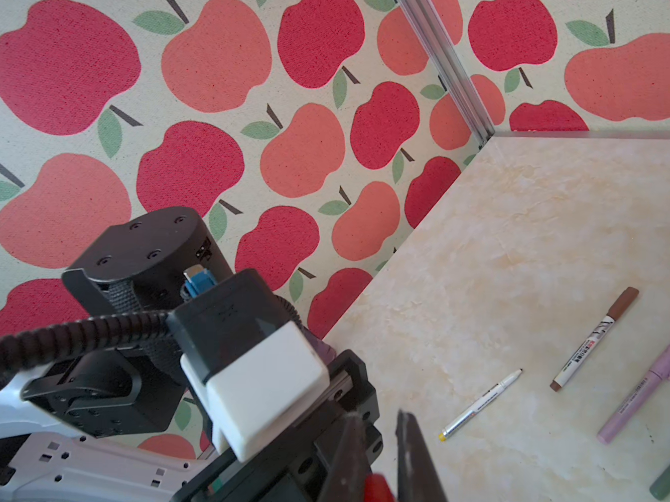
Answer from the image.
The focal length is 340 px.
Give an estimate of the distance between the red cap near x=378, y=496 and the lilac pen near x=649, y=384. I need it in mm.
around 375 mm
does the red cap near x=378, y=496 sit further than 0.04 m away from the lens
yes
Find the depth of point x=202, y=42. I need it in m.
around 0.577 m
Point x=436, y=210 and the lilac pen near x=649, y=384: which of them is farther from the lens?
point x=436, y=210
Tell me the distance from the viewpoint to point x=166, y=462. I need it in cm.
around 42.8 cm
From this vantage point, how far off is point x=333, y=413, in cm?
around 16.6 cm
